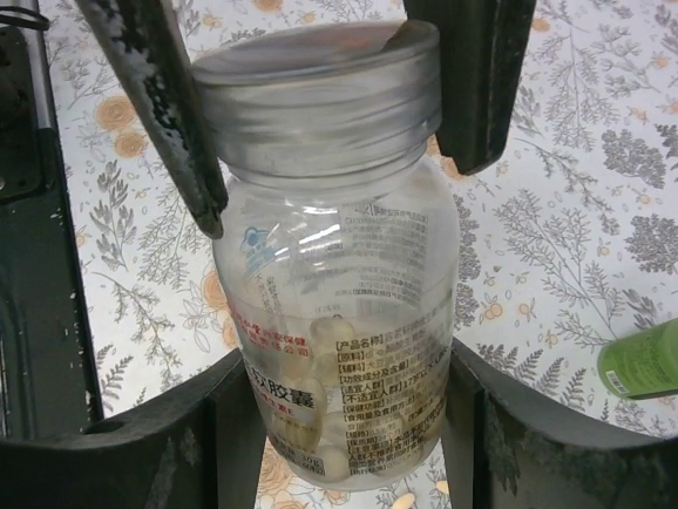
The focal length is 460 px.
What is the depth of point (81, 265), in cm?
39.1
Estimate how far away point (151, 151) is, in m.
0.428
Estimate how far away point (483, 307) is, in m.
0.389
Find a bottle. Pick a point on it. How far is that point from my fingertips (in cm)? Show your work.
Where the fingertips would meet: at (349, 346), depth ≈ 14.9 cm
Bottle: at (336, 252), depth ≈ 7.5 cm
Forward = object depth − fingertip depth = 7.5 − 14.9 = -7.4 cm
Right of the fingertips ≈ -0.1 cm
Down from the fingertips ≈ -2.5 cm
Total distance = √(forward² + right² + down²) = √((-7.4)² + (-0.1)² + (-2.5)²) = 7.8 cm
